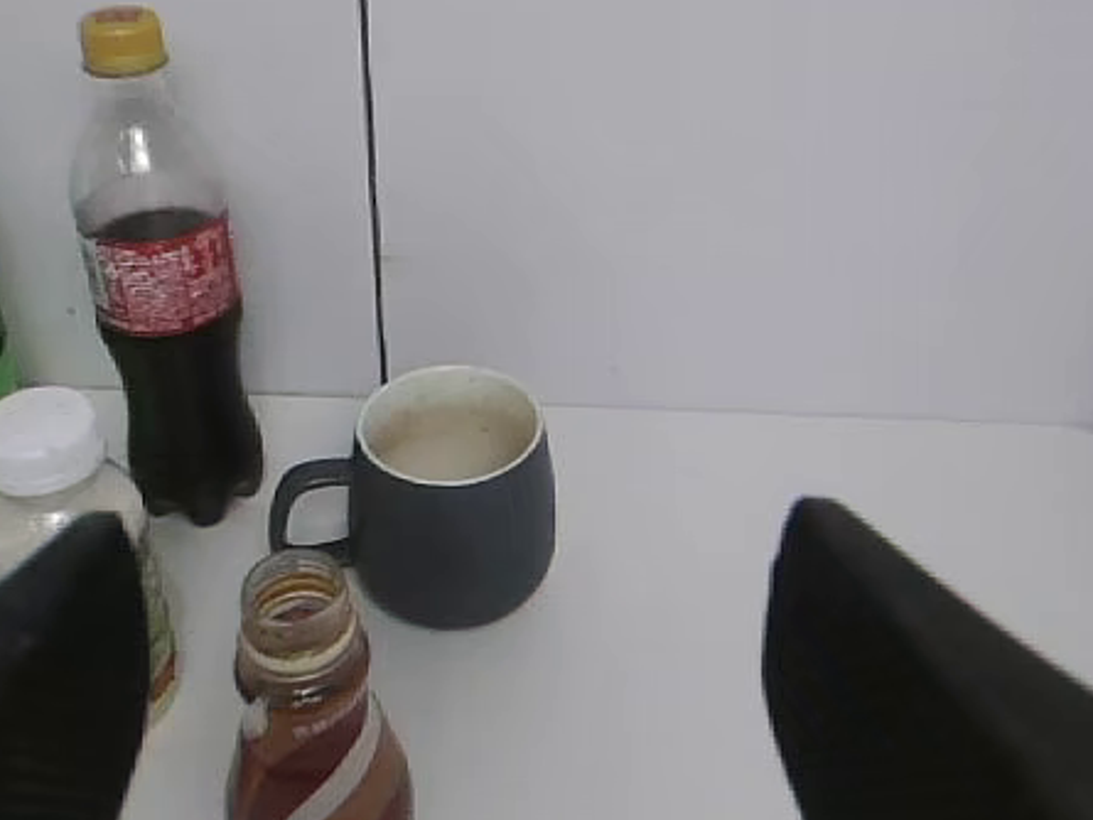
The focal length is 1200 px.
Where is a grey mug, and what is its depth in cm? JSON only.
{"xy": [445, 494], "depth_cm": 45.1}
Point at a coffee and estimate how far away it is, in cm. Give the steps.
Location: (322, 777)
Edges: (234, 754), (406, 754)
Size in pixels = 406 - 234 = 172 px
Physical size ~ 5.0 cm
Distance from the camera = focal length * physical size / size in pixels = 1200 * 5.0 / 172 = 34.9 cm
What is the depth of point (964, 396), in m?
0.603
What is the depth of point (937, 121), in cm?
52.0
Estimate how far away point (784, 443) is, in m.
0.593
